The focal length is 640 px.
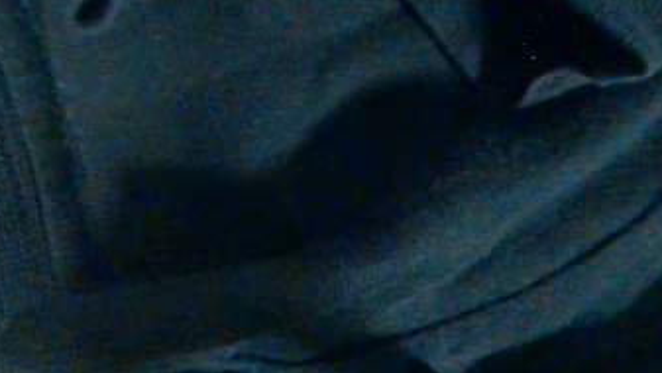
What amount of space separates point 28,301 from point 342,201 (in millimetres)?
47

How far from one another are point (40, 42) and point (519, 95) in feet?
0.229

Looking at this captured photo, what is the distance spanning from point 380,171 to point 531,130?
25 millimetres

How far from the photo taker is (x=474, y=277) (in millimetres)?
102

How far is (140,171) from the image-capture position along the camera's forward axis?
3.58 inches

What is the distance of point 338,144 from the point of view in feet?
0.317

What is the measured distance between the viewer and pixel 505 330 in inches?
4.16

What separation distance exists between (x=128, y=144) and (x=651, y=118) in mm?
83

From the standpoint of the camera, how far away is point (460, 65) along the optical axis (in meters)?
0.097

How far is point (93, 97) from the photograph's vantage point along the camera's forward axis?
0.087 m

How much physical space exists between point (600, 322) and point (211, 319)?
0.067 metres

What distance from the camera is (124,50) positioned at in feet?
0.282

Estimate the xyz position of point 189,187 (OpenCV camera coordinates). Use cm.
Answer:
(-2.0, 0.0, 9.3)

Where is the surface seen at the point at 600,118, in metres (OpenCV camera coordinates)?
(0.043, -0.011, 0.102)

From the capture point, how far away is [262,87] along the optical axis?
3.61 inches

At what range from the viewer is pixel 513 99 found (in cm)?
9.9

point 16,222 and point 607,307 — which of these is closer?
point 16,222

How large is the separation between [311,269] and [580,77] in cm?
5.2

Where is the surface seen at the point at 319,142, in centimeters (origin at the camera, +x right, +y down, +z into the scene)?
(-0.2, -0.7, 9.6)
